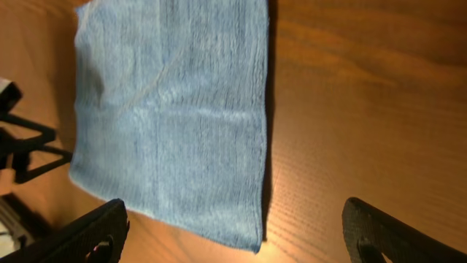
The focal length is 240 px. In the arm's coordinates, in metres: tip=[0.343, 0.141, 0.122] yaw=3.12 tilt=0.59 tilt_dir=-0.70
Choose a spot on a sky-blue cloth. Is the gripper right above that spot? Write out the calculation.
Sky-blue cloth: pixel (169, 155)
Where the gripper would land: (301, 160)
Error right in the image ~ -0.157 m
Error up in the image ~ -0.010 m (as if seen from straight overhead; perspective puts the point's pixel above the landing spot)
Image right, in the arm's axes = (cos(yaw), sin(yaw)) = (cos(3.12), sin(3.12)) = (-1.000, 0.022)
Image up, in the arm's axes = (-sin(yaw), cos(yaw)) = (-0.022, -1.000)
Move = error right * image right + error up * image up = -0.157 * (-1.000, 0.022) + (-0.010) * (-0.022, -1.000) = (0.157, 0.007) m
Target = tip + move = (0.343, 0.141) + (0.157, 0.007) = (0.500, 0.148) m
Distance to move = sqrt(0.157**2 + 0.007**2) = 0.157 m
Lined up (within 0.02 m)? 0.157 >= 0.02, so no
